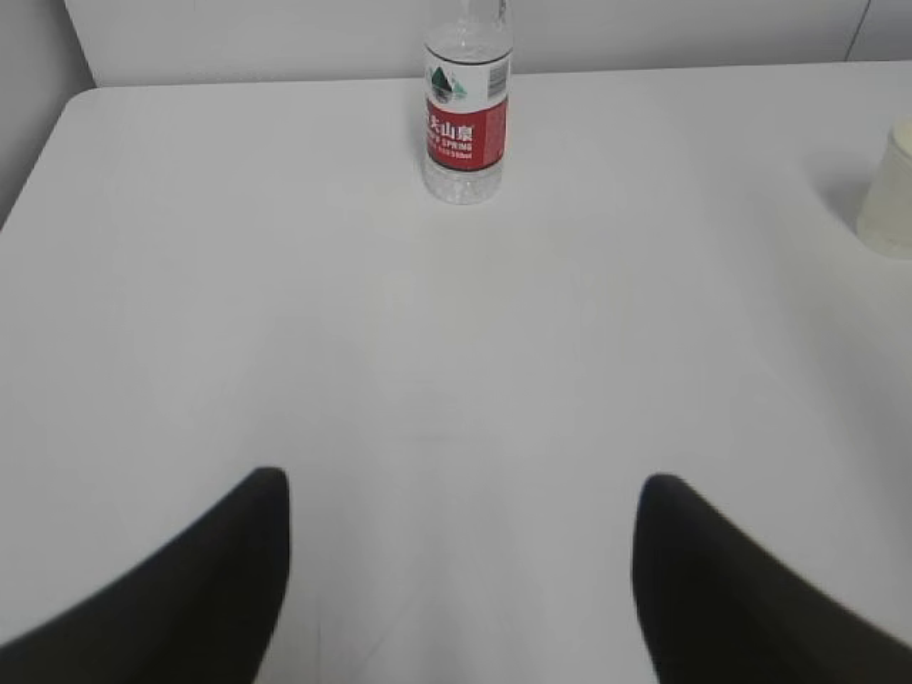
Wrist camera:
Judging by the wrist camera, the tool tip reaches alignment with the bottle at <470, 39> by moving up.
For the fingertips to be even with the bottle at <470, 39>, the arm must advance 40 centimeters.
